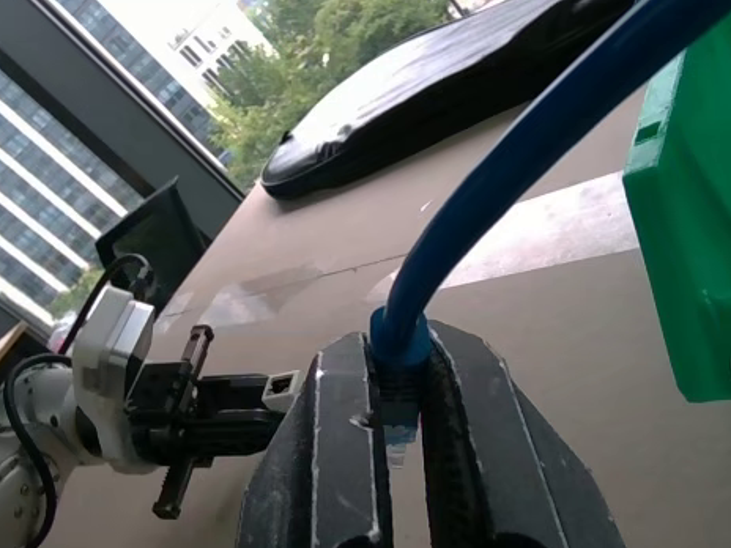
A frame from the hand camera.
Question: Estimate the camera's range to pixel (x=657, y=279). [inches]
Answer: 6.5 inches

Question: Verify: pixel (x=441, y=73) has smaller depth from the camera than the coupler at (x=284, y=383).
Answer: nope

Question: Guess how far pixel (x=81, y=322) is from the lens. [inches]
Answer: 13.5 inches

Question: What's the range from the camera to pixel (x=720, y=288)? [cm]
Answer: 17.2 centimeters

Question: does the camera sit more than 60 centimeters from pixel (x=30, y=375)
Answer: nope

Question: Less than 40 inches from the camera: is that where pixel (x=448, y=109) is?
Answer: yep

